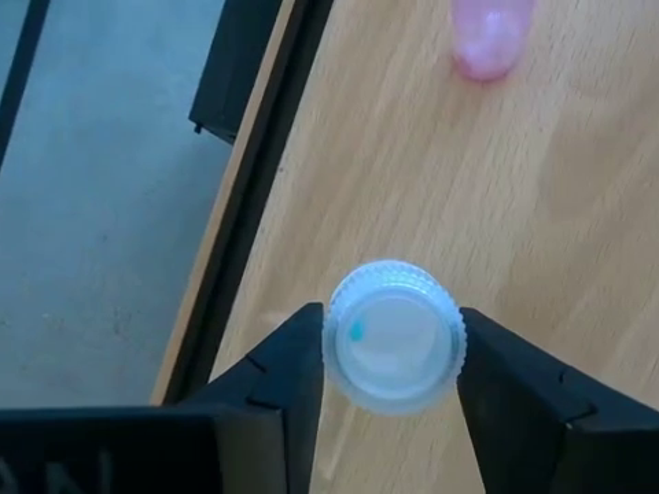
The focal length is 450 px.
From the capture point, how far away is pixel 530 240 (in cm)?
14.6

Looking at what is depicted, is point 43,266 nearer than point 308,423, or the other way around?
point 308,423

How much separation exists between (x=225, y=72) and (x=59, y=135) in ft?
3.210

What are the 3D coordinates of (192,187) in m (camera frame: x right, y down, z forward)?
(-0.367, -0.161, 1.225)

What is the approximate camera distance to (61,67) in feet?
4.548

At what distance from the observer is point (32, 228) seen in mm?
1373

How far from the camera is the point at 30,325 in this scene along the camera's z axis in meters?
1.347

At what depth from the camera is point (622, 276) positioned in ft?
0.454

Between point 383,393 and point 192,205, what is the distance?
119.7cm

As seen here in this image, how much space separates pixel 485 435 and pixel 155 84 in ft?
4.592

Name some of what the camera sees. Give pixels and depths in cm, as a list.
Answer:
- white bottle (391,336): 9.5 cm
- shelf (626,235): 13.9 cm

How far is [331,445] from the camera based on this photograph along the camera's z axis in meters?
0.161

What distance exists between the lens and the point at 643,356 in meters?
0.136

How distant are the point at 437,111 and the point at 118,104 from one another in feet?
4.508

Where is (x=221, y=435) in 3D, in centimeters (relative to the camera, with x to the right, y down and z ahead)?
(-0.9, 1.6, 3.7)

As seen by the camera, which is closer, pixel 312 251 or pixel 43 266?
pixel 312 251

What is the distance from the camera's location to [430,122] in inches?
6.16

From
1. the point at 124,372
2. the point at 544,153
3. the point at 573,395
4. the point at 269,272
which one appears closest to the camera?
the point at 573,395
